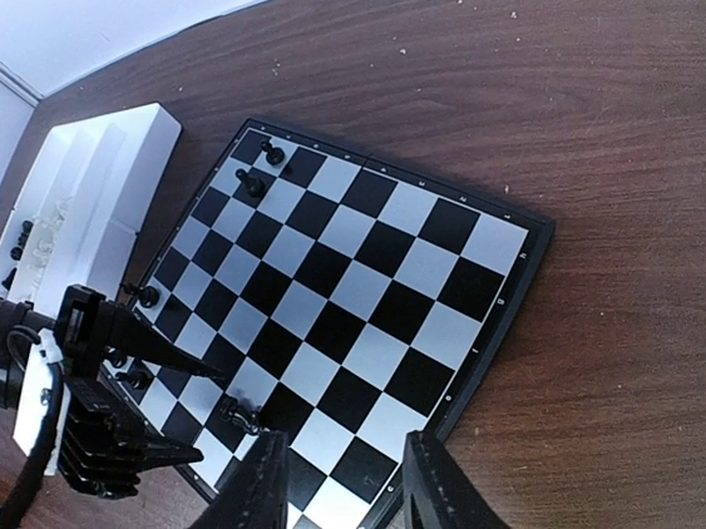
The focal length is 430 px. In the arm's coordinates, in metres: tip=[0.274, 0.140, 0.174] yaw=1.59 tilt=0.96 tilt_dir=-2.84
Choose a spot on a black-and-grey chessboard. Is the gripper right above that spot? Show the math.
Black-and-grey chessboard: at (353, 296)
Where the gripper would land: (449, 436)
Gap right in the image ≈ -0.051 m
Gap up in the image ≈ 0.093 m
Image right, in the arm's axes = (cos(yaw), sin(yaw)) = (cos(1.59), sin(1.59)) = (-0.019, 1.000)
Image up, in the arm's axes = (-sin(yaw), cos(yaw)) = (-1.000, -0.019)
Move = gap right × image right + gap up × image up = -0.051 × (-0.019, 1.000) + 0.093 × (-1.000, -0.019) = (-0.092, -0.053) m
New position = tip + move = (0.274, 0.140) + (-0.092, -0.053) = (0.182, 0.087) m
Length of the move = √((-0.092)² + (-0.053)²) = 0.106 m
Lined up (within 0.02 m)? 0.106 ≥ 0.02, so no
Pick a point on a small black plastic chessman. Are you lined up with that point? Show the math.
Small black plastic chessman: at (255, 187)
Where the gripper would land: (449, 436)
Gap right in the image ≈ -0.128 m
Gap up in the image ≈ 0.191 m
Image right, in the arm's axes = (cos(yaw), sin(yaw)) = (cos(1.59), sin(1.59)) = (-0.019, 1.000)
Image up, in the arm's axes = (-sin(yaw), cos(yaw)) = (-1.000, -0.019)
Move = gap right × image right + gap up × image up = -0.128 × (-0.019, 1.000) + 0.191 × (-1.000, -0.019) = (-0.189, -0.132) m
New position = tip + move = (0.274, 0.140) + (-0.189, -0.132) = (0.085, 0.008) m
Length of the move = √((-0.189)² + (-0.132)²) = 0.231 m
Lined up (within 0.02 m)? 0.231 ≥ 0.02, so no
